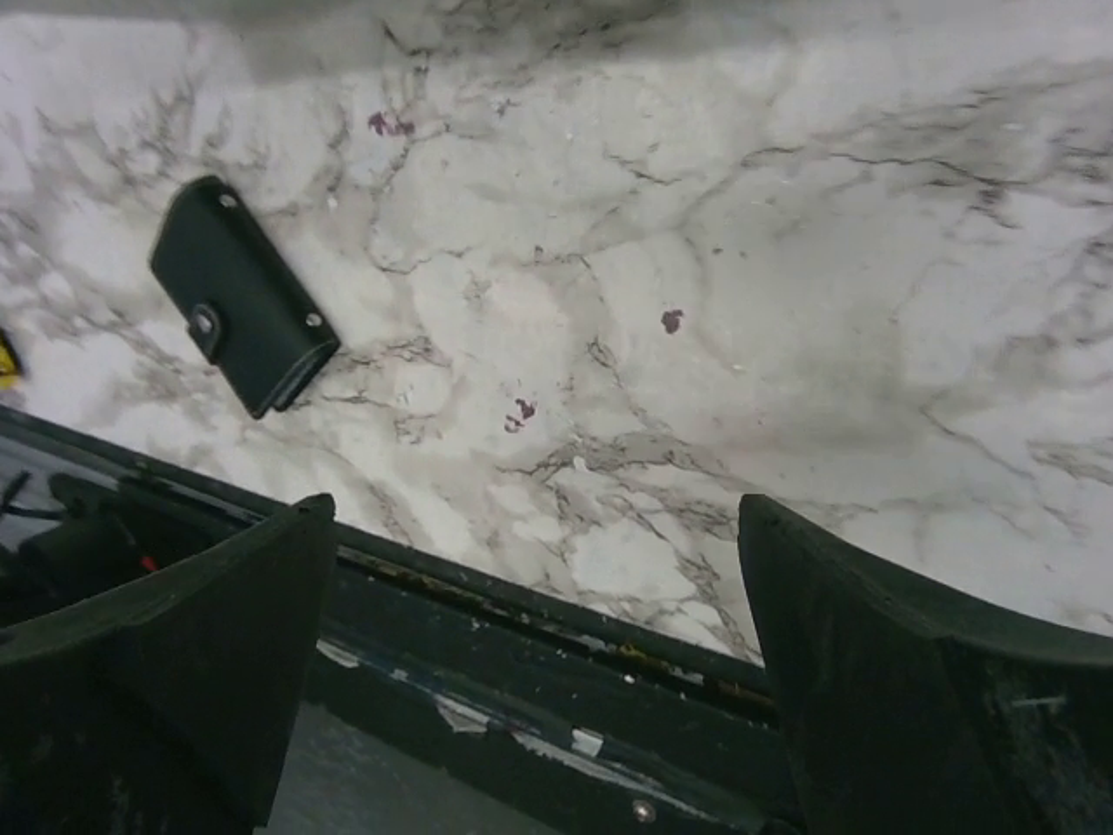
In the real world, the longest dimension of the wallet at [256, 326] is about 11.1 cm.
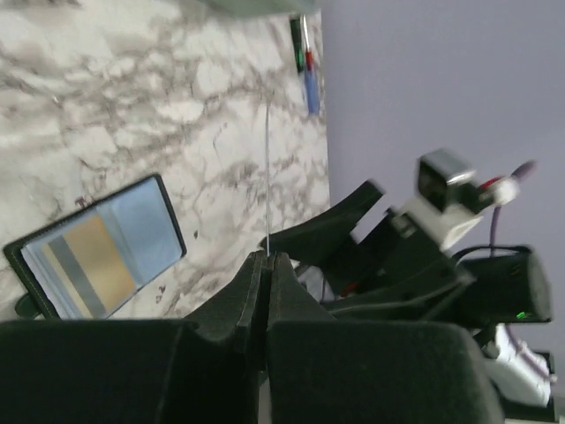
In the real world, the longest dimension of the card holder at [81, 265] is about 16.0 cm.
